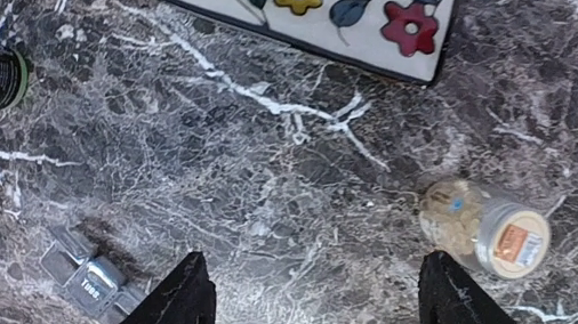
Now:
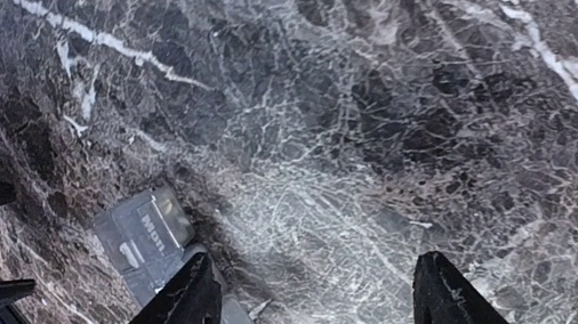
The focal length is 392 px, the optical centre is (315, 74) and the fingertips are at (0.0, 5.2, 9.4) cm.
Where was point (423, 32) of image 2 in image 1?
[170, 100]
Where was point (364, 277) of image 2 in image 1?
[192, 242]
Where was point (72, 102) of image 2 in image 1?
[7, 199]
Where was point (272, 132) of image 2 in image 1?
[116, 176]
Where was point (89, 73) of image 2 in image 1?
[13, 178]
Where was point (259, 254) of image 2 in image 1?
[134, 249]
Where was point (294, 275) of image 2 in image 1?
[157, 255]
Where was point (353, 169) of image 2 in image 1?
[161, 181]
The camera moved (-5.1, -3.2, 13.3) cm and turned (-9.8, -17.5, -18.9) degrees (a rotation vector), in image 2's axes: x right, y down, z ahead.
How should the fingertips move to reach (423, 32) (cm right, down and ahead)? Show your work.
In image 1: (170, 100)
Lens distortion: too large to triangulate
Depth ≈ 13.6 cm
Right of the camera = (x − centre x) × depth / focal length = (423 − 315) × 13.6 / 392 = 3.7 cm
Down from the camera = (y − centre y) × depth / focal length = (32 − 74) × 13.6 / 392 = -1.5 cm
From the fingertips = (right, down, depth) − fingertips = (3.7, -1.5, 13.6) − (0.0, 5.2, 9.4) = (3.7, -6.7, 4.2) cm
Is that point where the fingertips would close? no
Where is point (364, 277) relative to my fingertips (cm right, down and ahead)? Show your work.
In image 1: (192, 242)
Lens distortion: significant, but it mostly cancels in the depth
Corrected for the turn = (192, 242) rotated by (9.8, 17.5, 18.9) degrees = (285, 136)
Shift in y = 136 − 277 = -141 px
Pixels from centre = 136 − 74 = 62 px
Depth = (focal length × move down − pixels from centre × move ahead) / shift = (392 × (-3.2) − 62 × 13.3) / (-141) = (-1254.4 − 824.6) / (-141) = -2079 / (-141) = 14.7 cm
Right of the camera ≈ 2.1 cm
Down from the camera ≈ 8.4 cm
From the fingertips = (right, down, depth) − fingertips = (2.1, 8.4, 14.7) − (0.0, 5.2, 9.4) = (2.1, 3.2, 5.3) cm
Is that point where the fingertips would close? no
